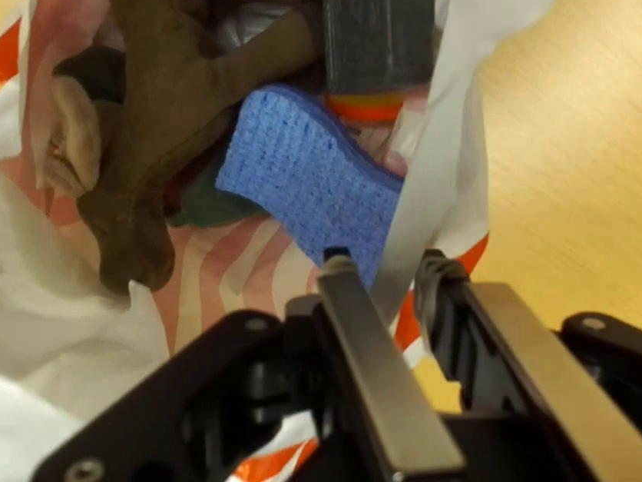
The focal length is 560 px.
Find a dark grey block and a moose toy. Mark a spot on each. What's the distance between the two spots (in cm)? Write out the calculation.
Dark grey block: pixel (381, 12), depth ≈ 25.9 cm
Moose toy: pixel (165, 105), depth ≈ 28.5 cm
Offset in the image plane ≈ 11.1 cm
Depth offset = 28.5 - 25.9 = 2.6 cm
Straight-line distance = √(offset in the image plane² + depth offset²) = √(11.1² + 2.6²) = 11.4 cm
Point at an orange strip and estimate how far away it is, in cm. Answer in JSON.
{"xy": [368, 108], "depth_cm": 30.2}
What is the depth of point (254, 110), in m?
0.293
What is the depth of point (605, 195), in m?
0.362
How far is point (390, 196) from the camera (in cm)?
28.2
